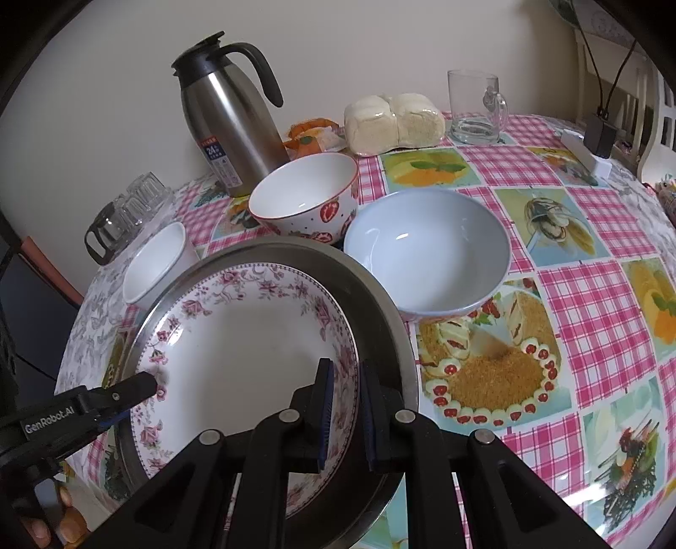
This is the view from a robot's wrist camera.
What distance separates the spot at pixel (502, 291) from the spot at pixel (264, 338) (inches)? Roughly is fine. 7in.
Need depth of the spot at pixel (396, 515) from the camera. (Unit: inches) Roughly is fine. 5in.
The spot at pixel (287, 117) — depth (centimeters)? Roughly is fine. 44cm.
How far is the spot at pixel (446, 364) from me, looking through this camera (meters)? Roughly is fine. 0.17m.
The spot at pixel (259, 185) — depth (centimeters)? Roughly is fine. 25cm.
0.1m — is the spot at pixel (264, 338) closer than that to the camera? No.
